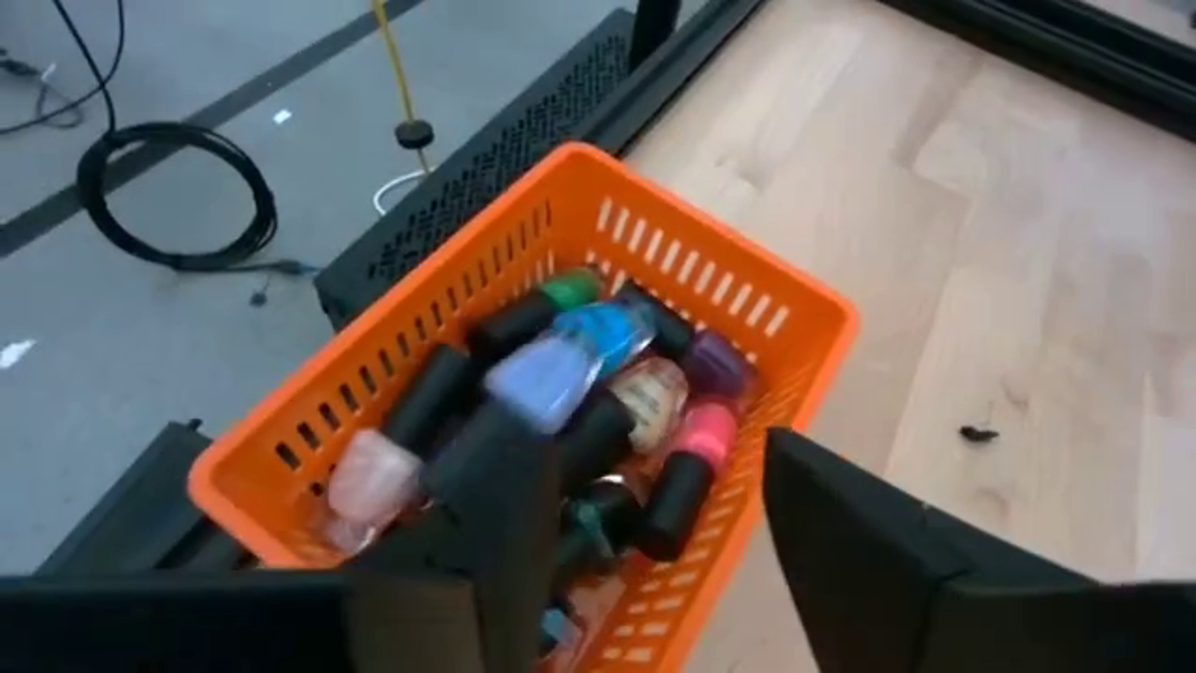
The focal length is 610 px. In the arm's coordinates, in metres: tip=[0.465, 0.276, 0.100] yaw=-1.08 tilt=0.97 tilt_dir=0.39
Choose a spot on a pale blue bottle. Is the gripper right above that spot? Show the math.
Pale blue bottle: pixel (542, 382)
Where the gripper would land: (611, 541)
Error right in the picture ≈ -0.020 m
Error up in the picture ≈ 0.040 m
Picture right, in the arm's axes = (cos(yaw), sin(yaw)) = (cos(-1.08), sin(-1.08)) = (0.471, -0.882)
Picture up, in the arm's axes = (-sin(yaw), cos(yaw)) = (0.882, 0.471)
Move = error right × picture right + error up × picture up = -0.020 × (0.471, -0.882) + 0.040 × (0.882, 0.471) = (0.026, 0.036) m
Target = tip + move = (0.465, 0.276) + (0.026, 0.036) = (0.491, 0.312) m
Distance to move = √(0.026² + 0.036²) = 0.044 m
Lined up (within 0.02 m)? 0.044 ≥ 0.02, so no
